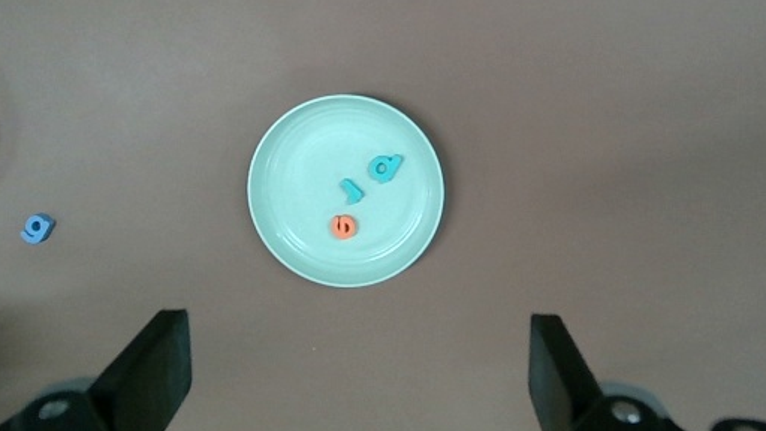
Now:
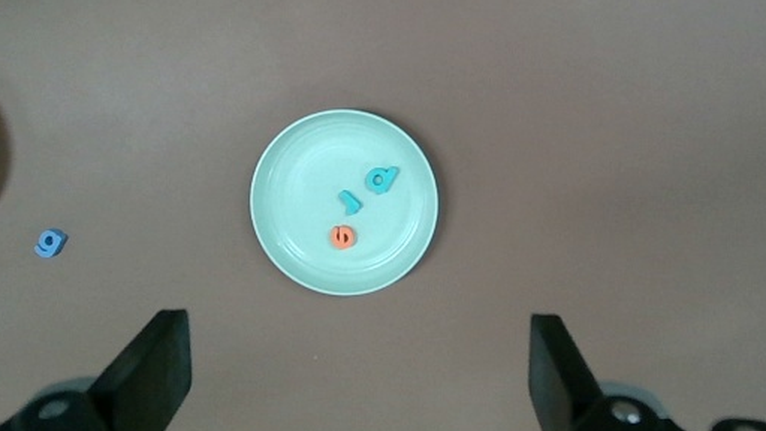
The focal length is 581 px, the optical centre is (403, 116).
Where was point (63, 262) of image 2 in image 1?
[52, 249]
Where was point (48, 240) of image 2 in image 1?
[35, 225]
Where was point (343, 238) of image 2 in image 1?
[344, 228]
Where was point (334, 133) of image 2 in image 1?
[336, 119]
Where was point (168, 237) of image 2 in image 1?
[161, 224]
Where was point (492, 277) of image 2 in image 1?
[498, 270]
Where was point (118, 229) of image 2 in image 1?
[109, 215]
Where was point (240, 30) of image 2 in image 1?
[237, 9]
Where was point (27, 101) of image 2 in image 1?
[12, 79]
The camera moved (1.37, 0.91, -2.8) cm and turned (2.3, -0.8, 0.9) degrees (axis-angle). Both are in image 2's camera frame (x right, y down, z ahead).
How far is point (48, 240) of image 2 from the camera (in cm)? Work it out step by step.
Match in image 1: (35, 225)
Lens distortion: small
With the camera's turn undone = (35, 225) rotated by (-2.3, 0.8, -0.9) degrees = (45, 254)
Shift in y = 254 - 240 = 14 px
Pixels from centre = 254 - 116 = 138 px
Depth = (focal length * move down - pixels from centre * move ahead) / shift = (581 * 0.91 - 138 * (-2.8)) / 14 = (528.71 - (-386.4)) / 14 = 915.11 / 14 = 65.4 cm
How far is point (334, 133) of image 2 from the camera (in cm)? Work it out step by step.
Match in image 1: (336, 119)
Lens distortion: small
With the camera's turn undone = (336, 119) rotated by (-2.3, 0.8, -0.9) degrees = (344, 143)
Shift in x = 344 - 334 = 10 px
Pixels from centre = 344 - 403 = -59 px
Depth = (focal length * move right - pixels from centre * move ahead) / shift = (581 * 1.37 - (-59) * (-2.8)) / 10 = (795.97 - 165.2) / 10 = 630.77 / 10 = 63.1 cm
